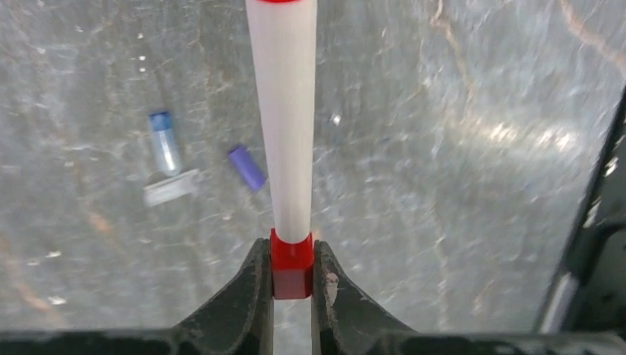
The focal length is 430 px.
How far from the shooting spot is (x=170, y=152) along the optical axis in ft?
0.951

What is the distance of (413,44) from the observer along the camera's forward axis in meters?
0.256

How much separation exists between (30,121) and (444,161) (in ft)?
0.950

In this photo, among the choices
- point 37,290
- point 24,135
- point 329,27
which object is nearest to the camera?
point 329,27

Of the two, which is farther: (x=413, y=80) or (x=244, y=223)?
(x=244, y=223)

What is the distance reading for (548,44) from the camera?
24.7 cm

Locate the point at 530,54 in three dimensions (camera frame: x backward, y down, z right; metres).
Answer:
(-0.250, -0.070, 0.124)

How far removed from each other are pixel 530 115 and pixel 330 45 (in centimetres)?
12.7

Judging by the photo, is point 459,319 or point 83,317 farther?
point 83,317

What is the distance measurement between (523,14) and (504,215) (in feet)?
0.402

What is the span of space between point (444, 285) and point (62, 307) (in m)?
0.318

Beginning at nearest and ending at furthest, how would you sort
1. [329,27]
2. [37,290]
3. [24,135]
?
[329,27], [24,135], [37,290]

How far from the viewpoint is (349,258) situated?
30.9cm

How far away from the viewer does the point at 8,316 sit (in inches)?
14.72

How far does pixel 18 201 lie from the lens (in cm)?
32.9

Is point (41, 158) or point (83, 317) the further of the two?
point (83, 317)

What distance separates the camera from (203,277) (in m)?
0.332

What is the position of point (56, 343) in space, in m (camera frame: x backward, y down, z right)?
(-0.033, 0.013, -0.021)

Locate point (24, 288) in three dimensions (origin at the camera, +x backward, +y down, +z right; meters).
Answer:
(-0.359, 0.096, -0.250)

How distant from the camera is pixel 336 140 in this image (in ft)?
0.922

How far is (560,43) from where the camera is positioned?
24.6 centimetres

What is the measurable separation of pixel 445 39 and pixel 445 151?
0.220ft

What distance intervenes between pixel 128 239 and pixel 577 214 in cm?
31.8
